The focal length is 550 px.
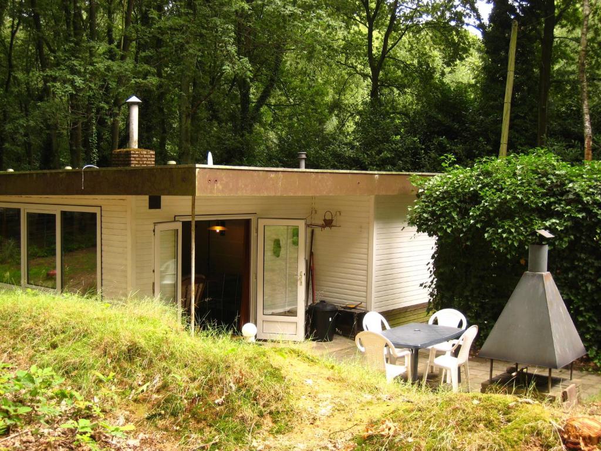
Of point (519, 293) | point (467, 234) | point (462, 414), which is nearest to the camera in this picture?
point (462, 414)

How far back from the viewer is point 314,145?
16922mm

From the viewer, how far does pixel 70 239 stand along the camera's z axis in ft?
26.9

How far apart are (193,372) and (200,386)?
155 millimetres

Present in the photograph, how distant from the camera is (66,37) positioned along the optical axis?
16438 millimetres

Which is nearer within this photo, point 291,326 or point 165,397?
point 165,397

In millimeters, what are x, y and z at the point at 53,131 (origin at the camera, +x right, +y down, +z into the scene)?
(-7575, -2867, 16984)

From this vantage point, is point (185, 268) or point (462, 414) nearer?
point (462, 414)

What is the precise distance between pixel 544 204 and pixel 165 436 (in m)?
5.43

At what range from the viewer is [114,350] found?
4746mm

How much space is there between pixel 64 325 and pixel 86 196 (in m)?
2.97

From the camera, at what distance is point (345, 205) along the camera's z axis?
920 cm

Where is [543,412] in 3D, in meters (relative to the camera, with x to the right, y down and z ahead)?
(1.47, 1.13, 3.35)

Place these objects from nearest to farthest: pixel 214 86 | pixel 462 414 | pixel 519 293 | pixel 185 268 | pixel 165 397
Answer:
pixel 462 414 < pixel 165 397 < pixel 519 293 < pixel 185 268 < pixel 214 86

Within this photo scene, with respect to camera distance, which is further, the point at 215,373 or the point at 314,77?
the point at 314,77

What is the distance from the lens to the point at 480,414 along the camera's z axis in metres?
3.47

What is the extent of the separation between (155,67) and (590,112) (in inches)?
450

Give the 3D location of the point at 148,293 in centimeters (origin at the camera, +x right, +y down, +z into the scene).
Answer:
(-203, 91, 741)

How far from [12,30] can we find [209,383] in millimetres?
18547

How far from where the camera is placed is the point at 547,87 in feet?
46.8

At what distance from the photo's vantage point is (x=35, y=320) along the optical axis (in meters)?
5.34

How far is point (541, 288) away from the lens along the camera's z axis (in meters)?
5.26

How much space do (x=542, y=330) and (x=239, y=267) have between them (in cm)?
757
